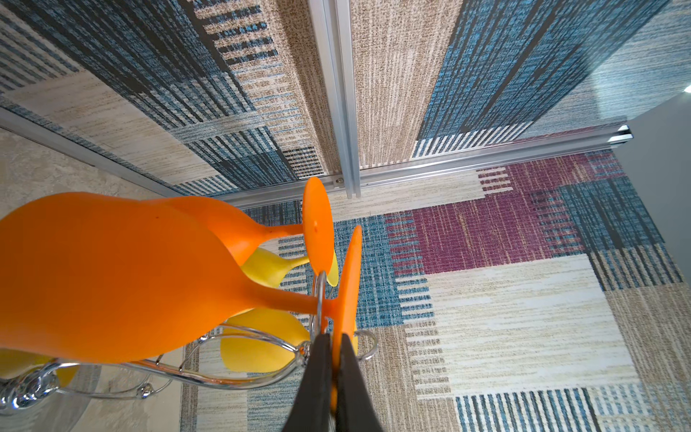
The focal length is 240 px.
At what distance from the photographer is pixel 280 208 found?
1.953 feet

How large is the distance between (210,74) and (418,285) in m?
0.486

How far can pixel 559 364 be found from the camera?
42.4 centimetres

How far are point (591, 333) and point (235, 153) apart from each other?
0.706 meters

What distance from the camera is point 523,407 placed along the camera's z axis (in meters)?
0.417

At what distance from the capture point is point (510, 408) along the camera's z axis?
1.376 ft

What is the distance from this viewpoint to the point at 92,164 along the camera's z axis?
36.1 cm

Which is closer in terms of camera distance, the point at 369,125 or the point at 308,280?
the point at 369,125

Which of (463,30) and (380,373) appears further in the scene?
(380,373)

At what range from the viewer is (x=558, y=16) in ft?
0.838

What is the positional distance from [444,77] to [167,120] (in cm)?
39.1

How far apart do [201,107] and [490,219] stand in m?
0.565

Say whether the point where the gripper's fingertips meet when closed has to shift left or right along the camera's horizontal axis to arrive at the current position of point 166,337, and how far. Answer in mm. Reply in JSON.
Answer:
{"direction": "left", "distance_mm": 77}

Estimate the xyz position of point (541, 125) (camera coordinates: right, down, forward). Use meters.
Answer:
(0.400, -0.152, 0.465)

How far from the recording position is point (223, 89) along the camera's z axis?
0.313 metres

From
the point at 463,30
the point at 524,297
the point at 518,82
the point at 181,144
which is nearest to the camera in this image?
the point at 463,30

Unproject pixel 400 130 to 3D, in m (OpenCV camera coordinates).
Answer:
(0.117, -0.132, 0.426)

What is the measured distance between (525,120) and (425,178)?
20.2 centimetres

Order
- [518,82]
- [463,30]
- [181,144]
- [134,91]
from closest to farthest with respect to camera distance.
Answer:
[463,30], [134,91], [518,82], [181,144]

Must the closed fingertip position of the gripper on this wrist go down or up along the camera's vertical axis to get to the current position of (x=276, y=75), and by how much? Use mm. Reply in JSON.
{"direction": "up", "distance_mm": 207}

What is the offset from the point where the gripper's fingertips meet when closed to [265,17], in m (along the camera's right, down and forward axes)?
(-0.067, -0.227, 0.141)

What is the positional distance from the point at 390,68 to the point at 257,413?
62.0cm

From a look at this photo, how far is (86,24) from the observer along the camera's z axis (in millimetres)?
223

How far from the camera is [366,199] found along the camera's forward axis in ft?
1.864

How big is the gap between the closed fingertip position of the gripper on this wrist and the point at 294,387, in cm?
49.1

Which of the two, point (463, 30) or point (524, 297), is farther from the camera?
point (524, 297)

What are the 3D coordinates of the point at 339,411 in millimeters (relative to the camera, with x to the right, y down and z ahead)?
(2, 51, 65)
